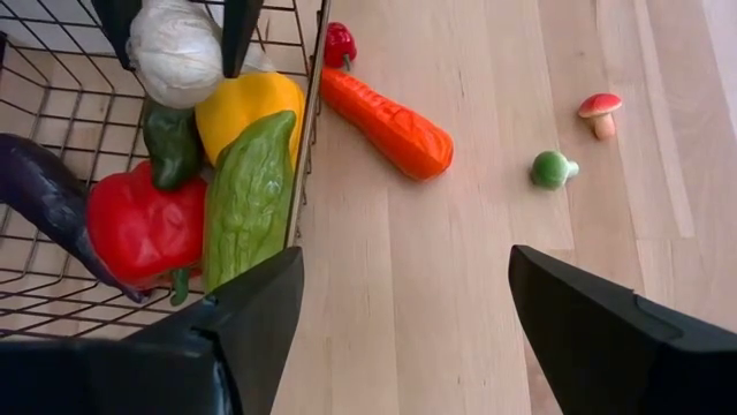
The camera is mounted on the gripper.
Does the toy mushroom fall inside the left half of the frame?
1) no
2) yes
1
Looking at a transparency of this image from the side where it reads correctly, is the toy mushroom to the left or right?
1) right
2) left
1
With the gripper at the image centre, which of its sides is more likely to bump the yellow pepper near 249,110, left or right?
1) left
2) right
1
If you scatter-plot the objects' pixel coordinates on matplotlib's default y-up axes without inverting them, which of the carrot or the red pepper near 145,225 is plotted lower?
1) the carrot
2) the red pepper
1
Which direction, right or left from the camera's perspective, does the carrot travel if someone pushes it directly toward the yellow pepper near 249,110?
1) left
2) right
1
